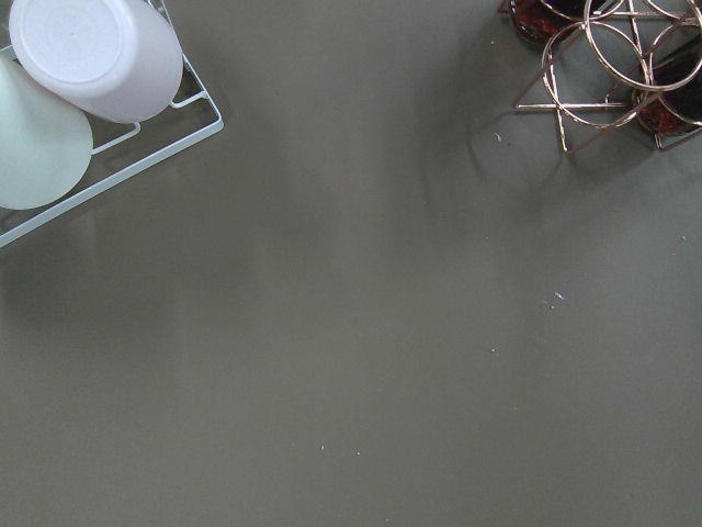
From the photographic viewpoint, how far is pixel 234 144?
0.403 m

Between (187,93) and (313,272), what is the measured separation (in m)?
0.173

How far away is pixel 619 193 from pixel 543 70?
0.133 metres

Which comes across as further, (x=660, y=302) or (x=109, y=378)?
(x=660, y=302)

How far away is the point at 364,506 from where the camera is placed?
1.228 feet

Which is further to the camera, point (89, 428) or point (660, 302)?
point (660, 302)

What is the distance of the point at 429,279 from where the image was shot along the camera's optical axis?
0.405 meters

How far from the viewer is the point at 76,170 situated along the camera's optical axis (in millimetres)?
295

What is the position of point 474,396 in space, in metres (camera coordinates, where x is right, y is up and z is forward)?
(0.095, -0.101, 0.396)

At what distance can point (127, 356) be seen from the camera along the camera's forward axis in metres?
0.370

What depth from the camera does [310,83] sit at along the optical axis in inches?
16.44

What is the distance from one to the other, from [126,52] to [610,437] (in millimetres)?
425

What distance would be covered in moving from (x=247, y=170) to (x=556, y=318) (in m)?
0.275

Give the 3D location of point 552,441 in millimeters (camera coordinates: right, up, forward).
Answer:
(157, -137, 398)

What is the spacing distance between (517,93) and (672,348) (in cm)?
25.0

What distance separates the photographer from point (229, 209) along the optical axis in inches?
15.55

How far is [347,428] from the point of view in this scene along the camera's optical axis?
381mm

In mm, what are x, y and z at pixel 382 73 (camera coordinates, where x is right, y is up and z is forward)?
(26, 162, 426)

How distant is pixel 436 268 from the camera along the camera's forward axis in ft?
1.336

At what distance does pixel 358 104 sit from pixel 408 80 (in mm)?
49

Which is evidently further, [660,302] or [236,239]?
[660,302]
